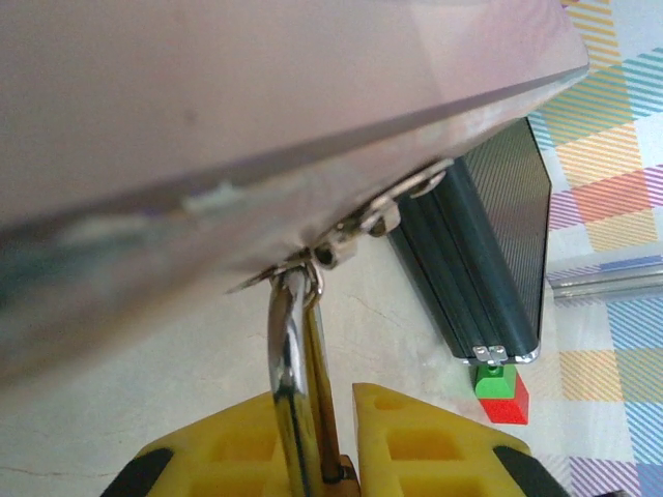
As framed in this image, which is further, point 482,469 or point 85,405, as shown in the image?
point 85,405

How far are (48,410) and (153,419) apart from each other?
0.108 feet

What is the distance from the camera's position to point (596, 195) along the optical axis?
592 mm

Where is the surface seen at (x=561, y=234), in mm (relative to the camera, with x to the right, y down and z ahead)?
(395, -26, 674)

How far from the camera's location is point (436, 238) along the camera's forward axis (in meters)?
0.26

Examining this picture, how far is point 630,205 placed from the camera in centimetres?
59.6

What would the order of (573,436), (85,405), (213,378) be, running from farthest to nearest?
(573,436), (213,378), (85,405)

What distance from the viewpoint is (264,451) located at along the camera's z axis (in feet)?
0.22

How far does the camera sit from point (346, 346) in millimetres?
228

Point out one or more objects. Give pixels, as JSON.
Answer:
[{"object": "pink tin", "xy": [260, 115]}]

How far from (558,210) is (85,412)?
681 mm

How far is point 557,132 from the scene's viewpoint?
0.52m

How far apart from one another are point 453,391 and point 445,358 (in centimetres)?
2.7

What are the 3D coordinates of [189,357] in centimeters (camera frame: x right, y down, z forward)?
(-5.1, 4.0, 15.2)

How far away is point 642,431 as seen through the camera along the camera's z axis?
605 millimetres

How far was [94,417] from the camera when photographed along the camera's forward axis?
0.404 feet

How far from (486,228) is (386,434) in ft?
0.69

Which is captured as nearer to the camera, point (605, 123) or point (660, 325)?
point (605, 123)
